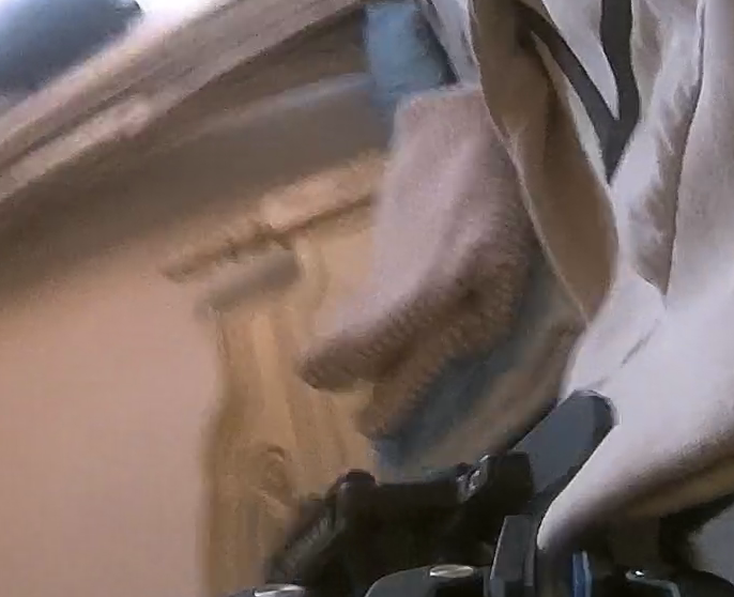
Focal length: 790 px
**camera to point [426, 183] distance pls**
Somewhere near 68.8 centimeters.

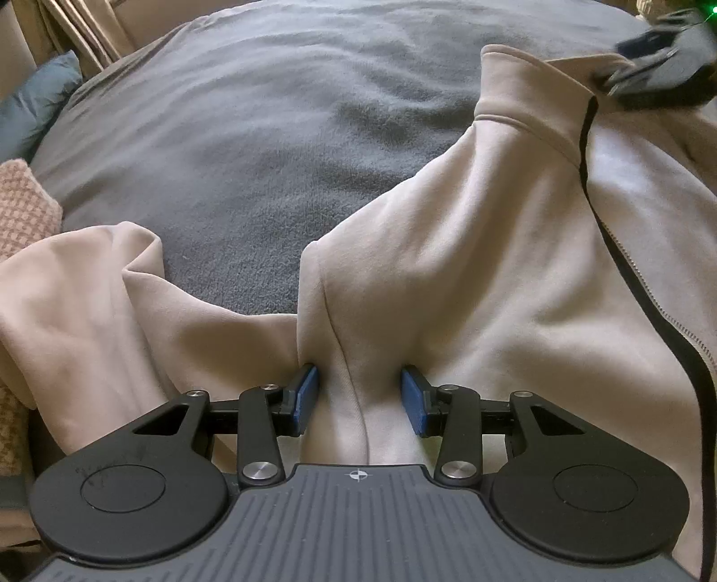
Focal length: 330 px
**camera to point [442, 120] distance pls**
Somewhere near 20.9 centimeters.

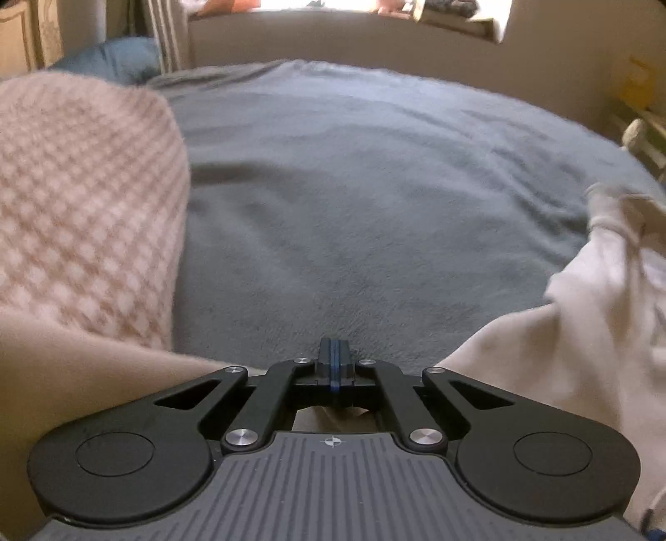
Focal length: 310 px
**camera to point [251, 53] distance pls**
Somewhere near 114.0 centimeters.

